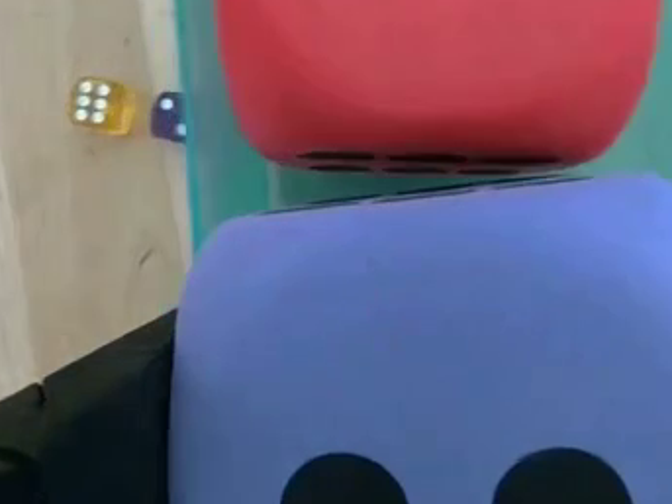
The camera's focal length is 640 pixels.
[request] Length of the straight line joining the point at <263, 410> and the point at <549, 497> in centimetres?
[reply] 3.5 centimeters
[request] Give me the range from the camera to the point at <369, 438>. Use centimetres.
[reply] 7.5 centimeters
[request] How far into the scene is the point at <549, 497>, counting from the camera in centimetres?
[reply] 7.2 centimeters
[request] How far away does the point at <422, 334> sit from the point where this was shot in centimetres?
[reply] 7.5 centimeters
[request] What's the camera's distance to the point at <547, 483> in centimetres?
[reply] 7.2 centimeters
